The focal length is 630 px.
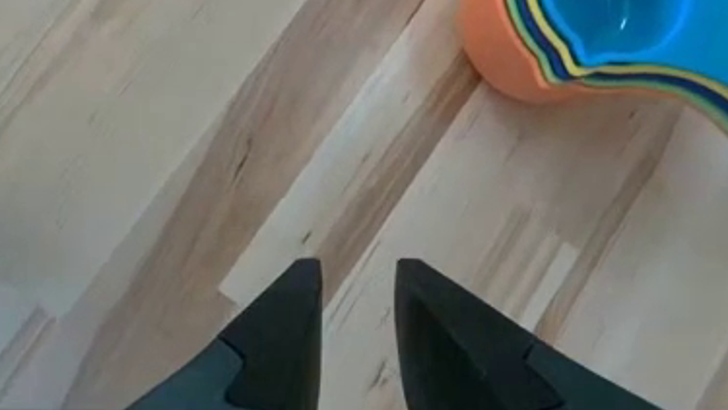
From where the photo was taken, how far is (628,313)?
0.320m

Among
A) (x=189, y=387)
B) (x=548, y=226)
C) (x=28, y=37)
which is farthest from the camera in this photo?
(x=548, y=226)

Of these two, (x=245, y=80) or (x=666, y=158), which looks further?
(x=666, y=158)

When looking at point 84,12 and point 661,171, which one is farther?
point 661,171

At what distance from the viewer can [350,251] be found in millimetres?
285

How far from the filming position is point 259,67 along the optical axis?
0.277 meters

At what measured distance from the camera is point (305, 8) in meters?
0.283

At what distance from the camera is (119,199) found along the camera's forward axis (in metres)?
0.259

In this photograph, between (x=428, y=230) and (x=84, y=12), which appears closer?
(x=84, y=12)

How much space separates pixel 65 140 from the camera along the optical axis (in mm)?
254

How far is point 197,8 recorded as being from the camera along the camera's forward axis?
270 millimetres

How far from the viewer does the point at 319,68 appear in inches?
11.19

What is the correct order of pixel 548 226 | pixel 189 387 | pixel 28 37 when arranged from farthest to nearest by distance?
pixel 548 226
pixel 28 37
pixel 189 387

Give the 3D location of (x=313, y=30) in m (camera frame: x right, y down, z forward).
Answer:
(-0.024, -0.080, 0.284)

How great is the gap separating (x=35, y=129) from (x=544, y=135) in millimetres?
233

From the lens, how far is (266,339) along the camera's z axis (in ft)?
0.242

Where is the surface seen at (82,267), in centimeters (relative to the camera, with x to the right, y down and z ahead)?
(-11.8, 2.6, 25.4)

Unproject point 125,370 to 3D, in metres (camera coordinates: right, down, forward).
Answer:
(-0.100, 0.069, 0.257)

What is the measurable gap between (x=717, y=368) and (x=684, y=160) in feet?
0.345

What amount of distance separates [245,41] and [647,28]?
16.9 centimetres

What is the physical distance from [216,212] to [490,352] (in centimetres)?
21.1

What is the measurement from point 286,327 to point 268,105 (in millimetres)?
211
